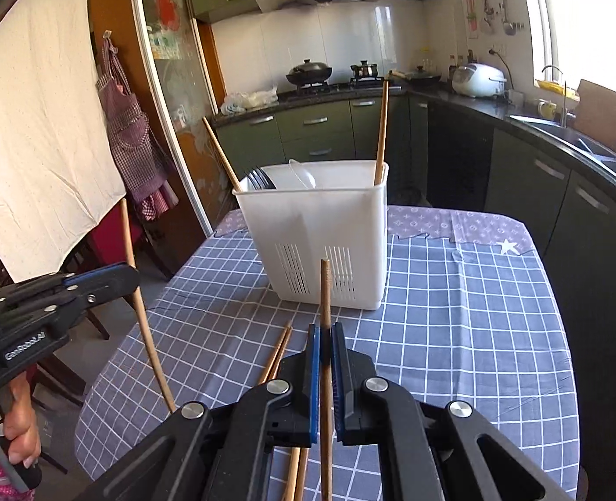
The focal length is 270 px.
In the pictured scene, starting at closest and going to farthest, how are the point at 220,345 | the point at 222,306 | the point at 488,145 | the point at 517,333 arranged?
the point at 517,333, the point at 220,345, the point at 222,306, the point at 488,145

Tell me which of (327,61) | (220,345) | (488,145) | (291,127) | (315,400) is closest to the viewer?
(315,400)

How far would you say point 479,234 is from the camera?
37.3 cm

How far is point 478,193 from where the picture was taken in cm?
101.4

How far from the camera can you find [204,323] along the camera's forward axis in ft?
1.116

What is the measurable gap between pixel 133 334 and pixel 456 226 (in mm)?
551

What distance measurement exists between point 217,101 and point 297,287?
1.949 metres

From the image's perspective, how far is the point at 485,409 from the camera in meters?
0.179

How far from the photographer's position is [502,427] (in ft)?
0.519

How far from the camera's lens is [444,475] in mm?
47

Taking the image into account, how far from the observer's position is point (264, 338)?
304mm

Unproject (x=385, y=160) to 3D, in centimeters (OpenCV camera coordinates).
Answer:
(53.7, -64.3, 178.0)

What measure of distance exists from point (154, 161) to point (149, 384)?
116.2 centimetres

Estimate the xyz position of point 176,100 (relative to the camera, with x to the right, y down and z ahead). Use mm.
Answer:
(-693, -793, 1135)

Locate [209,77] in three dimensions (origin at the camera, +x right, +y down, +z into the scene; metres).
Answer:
(-0.714, -1.237, 1.551)

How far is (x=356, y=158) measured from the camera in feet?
5.819

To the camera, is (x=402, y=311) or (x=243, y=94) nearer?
(x=402, y=311)

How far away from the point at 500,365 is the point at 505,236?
24.2 centimetres

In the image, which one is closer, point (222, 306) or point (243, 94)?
point (222, 306)

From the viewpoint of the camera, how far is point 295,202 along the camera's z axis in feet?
0.770

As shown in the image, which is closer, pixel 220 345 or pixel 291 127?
pixel 220 345

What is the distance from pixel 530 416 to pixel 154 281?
1.987 metres

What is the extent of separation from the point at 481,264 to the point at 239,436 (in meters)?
0.374
